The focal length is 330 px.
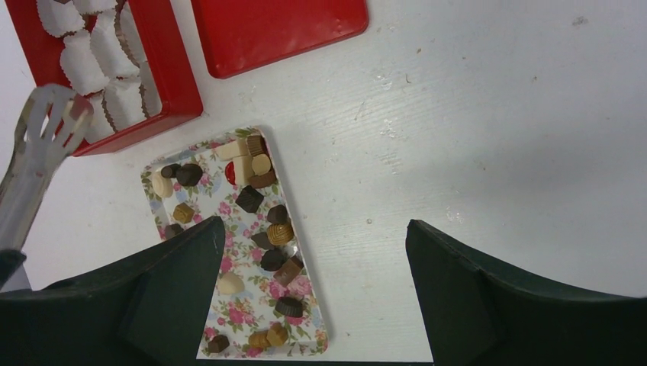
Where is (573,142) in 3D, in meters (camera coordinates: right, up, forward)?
(0.225, 0.036, 0.292)

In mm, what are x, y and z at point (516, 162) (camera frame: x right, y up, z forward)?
(185, 19, 311)

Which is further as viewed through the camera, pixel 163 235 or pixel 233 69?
pixel 163 235

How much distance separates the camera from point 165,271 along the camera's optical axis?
0.092 m

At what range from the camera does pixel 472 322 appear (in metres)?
0.085

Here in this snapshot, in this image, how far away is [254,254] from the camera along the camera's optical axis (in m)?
0.433

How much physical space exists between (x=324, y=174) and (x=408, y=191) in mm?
95

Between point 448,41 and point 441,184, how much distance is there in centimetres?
13.9

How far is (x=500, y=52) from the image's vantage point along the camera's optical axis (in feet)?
0.981

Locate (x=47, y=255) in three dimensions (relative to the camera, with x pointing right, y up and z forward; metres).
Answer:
(-0.506, -0.134, 0.605)

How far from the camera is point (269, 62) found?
14.88 inches

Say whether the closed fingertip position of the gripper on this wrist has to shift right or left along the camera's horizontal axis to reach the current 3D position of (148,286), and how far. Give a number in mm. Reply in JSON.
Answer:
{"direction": "left", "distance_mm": 41}

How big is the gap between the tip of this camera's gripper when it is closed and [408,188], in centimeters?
22.4

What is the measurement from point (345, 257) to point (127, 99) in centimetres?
36.1

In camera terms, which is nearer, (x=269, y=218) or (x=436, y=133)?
(x=436, y=133)

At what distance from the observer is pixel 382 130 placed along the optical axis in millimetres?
350

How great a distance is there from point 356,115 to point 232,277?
0.889 ft

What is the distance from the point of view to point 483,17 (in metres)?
0.299

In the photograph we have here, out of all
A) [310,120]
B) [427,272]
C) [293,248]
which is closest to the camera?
[427,272]

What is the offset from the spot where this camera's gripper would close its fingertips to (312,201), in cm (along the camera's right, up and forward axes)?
(-0.7, -0.5, 24.5)

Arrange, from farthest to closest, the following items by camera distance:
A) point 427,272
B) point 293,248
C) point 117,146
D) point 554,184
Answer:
1. point 117,146
2. point 293,248
3. point 554,184
4. point 427,272

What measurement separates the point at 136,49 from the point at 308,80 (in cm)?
23.3

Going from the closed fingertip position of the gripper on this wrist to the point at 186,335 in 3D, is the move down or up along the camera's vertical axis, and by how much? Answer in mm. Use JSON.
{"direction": "down", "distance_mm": 31}

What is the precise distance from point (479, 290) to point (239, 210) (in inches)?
14.82

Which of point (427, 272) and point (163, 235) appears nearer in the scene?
point (427, 272)

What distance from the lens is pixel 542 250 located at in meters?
0.316

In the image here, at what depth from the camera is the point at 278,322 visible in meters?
0.440
